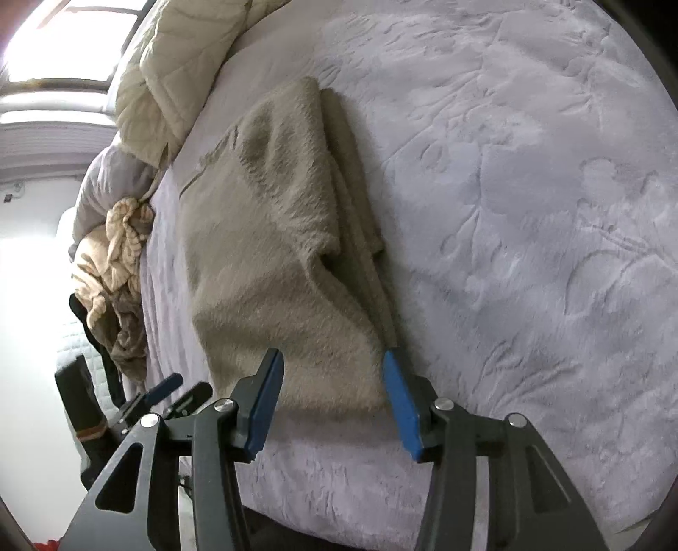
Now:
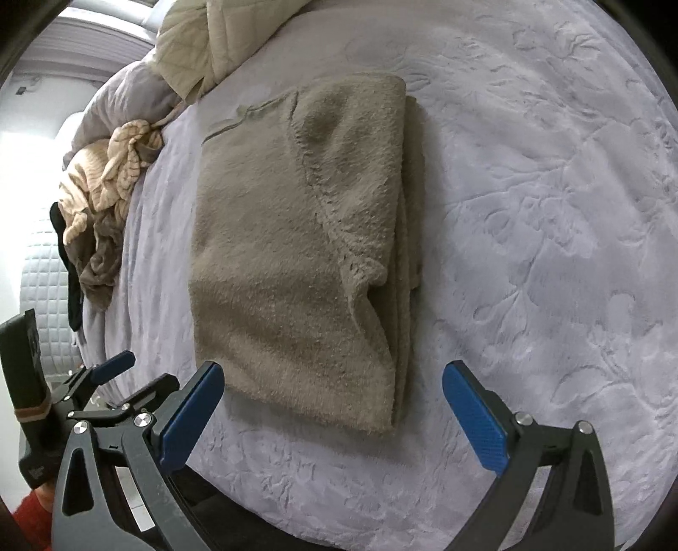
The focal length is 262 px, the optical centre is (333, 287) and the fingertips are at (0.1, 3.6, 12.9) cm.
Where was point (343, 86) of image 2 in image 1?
[265, 104]
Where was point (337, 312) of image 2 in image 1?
[311, 296]
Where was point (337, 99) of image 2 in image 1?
[264, 117]
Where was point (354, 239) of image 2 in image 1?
[298, 221]
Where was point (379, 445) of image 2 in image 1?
[392, 425]
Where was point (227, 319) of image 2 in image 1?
[229, 340]
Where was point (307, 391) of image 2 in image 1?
[306, 383]
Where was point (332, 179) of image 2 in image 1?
[275, 182]
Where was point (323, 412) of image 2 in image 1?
[323, 400]
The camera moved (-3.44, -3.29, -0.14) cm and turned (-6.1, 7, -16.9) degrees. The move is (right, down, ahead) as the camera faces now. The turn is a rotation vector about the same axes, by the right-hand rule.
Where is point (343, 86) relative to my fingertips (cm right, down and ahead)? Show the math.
Match in image 1: (265, 104)
Lens distortion: too large to triangulate
Estimated depth ≈ 15.6 cm
Right of the camera ≈ 0.7 cm
Down from the camera ≈ -15.3 cm
Offset = (right, down, depth) - fingertips = (0.7, -15.3, 15.6) - (0.1, 3.6, 12.9) = (0.6, -18.9, 2.7) cm
Between the fingers? no
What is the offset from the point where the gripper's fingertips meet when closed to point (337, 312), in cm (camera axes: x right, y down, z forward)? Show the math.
Match in image 1: (311, 296)
Lens distortion: small
With the camera's turn undone = (311, 296) rotated by (6.1, -7, 16.9) degrees = (281, 257)
Disparity in x = 281 - 337 = -56 px
Pixels from centre = 281 - 333 = -52 px
Depth = (focal length × move right - pixels from centre × move ahead) / disparity = (262 × (-3.44) - (-52) × (-0.14)) / (-56) = (-901.28 - 7.28) / (-56) = -908.56 / (-56) = 16.2 cm
Right of the camera = (x - centre x) × depth / focal length = (337 - 333) × 16.2 / 262 = 0.2 cm
Down from the camera = (y - centre y) × depth / focal length = (312 - 287) × 16.2 / 262 = 1.5 cm
Offset = (right, down, depth) - fingertips = (0.2, 1.5, 16.2) - (0.1, 3.6, 12.9) = (0.1, -2.1, 3.3) cm
Between the fingers? no
